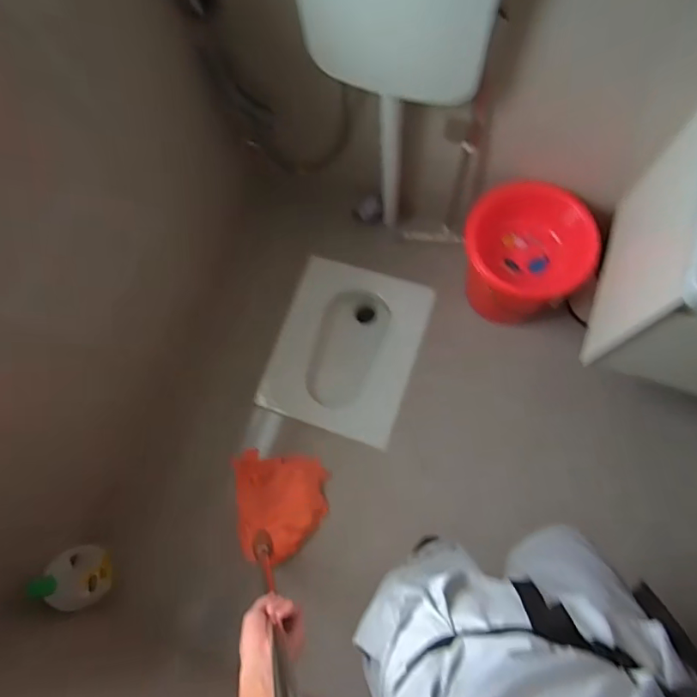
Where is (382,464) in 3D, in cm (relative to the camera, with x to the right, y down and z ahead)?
(10.8, 37.2, 157.1)

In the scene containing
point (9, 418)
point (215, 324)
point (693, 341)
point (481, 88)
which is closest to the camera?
point (481, 88)

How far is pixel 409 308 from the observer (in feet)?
5.495

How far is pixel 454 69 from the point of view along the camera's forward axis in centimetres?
102.5

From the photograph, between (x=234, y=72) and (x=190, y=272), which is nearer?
(x=234, y=72)

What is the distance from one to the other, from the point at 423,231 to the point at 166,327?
0.925 m

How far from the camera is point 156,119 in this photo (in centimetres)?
132.4

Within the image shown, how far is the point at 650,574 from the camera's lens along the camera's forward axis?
141.2 cm

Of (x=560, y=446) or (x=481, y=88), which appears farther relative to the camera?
(x=560, y=446)

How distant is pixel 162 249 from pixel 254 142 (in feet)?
1.456

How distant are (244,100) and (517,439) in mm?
1288

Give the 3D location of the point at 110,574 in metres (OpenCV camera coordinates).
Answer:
(-0.711, 0.676, 1.469)

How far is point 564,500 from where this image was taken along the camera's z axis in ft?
4.920

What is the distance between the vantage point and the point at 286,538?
1420 millimetres

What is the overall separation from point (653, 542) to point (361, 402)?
0.931 meters

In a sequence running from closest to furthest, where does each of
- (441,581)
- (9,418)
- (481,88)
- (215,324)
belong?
1. (441,581)
2. (481,88)
3. (9,418)
4. (215,324)

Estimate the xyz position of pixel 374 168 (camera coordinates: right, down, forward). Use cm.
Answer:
(8.3, -56.8, 155.4)

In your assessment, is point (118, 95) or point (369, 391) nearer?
point (118, 95)

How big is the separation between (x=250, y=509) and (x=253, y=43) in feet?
4.216

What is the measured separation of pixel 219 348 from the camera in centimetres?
175.2

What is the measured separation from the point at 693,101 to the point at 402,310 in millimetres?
936

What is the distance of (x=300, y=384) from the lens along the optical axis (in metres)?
1.592

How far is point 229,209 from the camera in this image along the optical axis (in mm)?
1585
